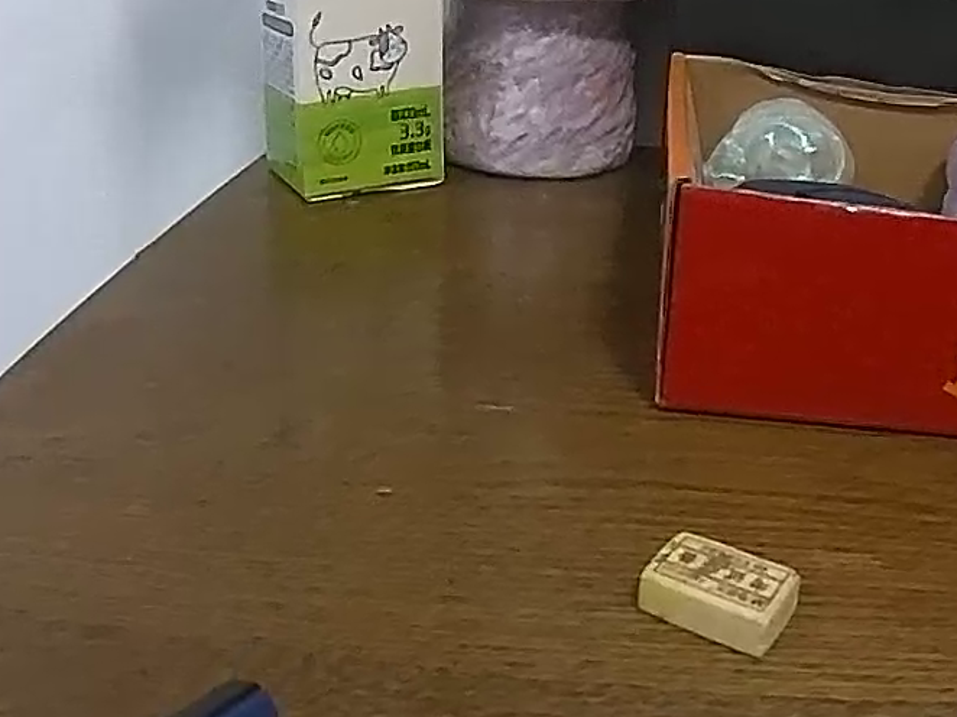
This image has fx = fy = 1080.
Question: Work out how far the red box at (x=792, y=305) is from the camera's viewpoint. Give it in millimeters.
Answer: 301mm

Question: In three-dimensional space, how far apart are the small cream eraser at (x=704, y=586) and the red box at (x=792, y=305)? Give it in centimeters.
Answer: 10.1cm

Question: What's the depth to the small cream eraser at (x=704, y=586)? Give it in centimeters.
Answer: 23.3cm

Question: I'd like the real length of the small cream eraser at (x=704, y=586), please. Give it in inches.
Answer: 1.3in

